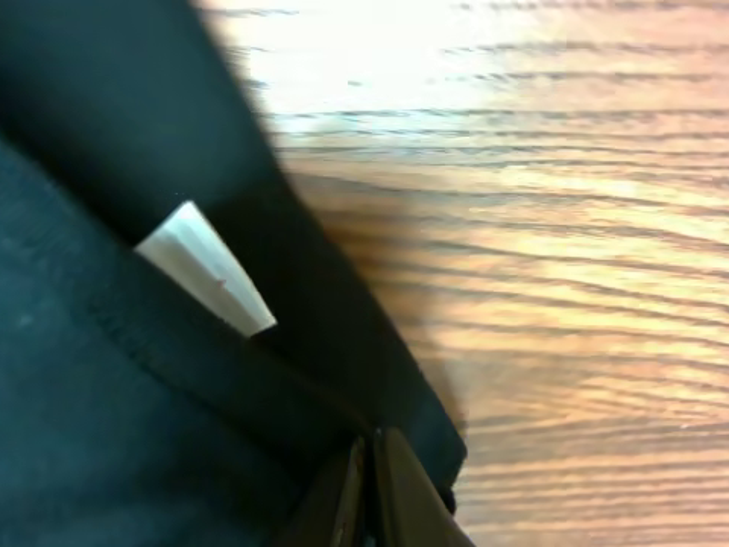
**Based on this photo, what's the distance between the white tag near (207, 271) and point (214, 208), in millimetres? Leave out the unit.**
17

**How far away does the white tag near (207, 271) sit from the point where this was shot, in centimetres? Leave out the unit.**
13.2

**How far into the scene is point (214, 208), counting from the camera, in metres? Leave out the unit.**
0.129

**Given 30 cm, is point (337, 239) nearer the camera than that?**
yes

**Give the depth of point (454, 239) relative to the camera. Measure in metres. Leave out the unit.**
0.137

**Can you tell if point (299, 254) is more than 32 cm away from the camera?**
no

